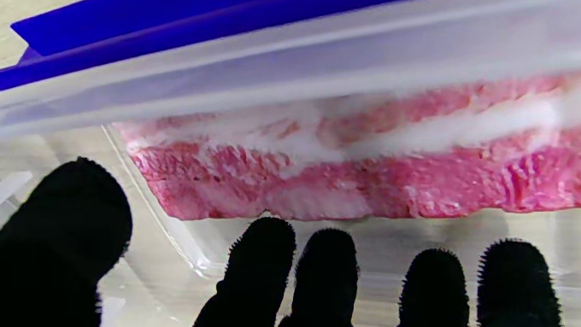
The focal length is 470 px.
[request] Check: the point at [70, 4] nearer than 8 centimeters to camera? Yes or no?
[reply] no
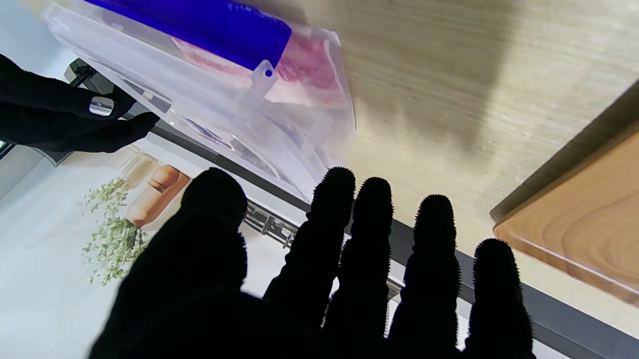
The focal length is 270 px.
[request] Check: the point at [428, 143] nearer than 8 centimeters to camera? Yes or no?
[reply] no
